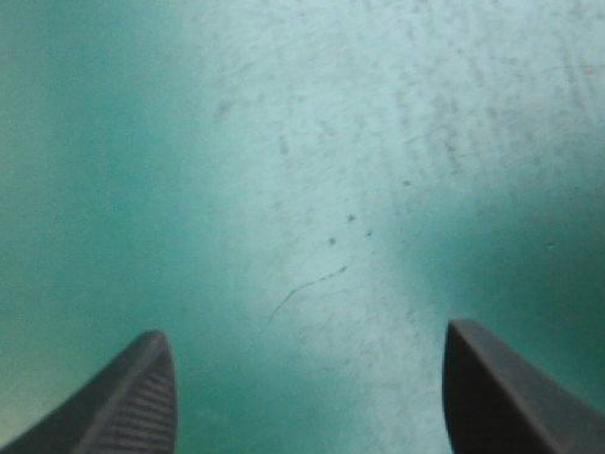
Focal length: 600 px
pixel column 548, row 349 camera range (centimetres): 26.2
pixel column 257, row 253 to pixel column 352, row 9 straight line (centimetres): 13.1
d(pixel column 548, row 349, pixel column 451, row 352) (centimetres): 17.0
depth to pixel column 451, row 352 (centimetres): 11.3
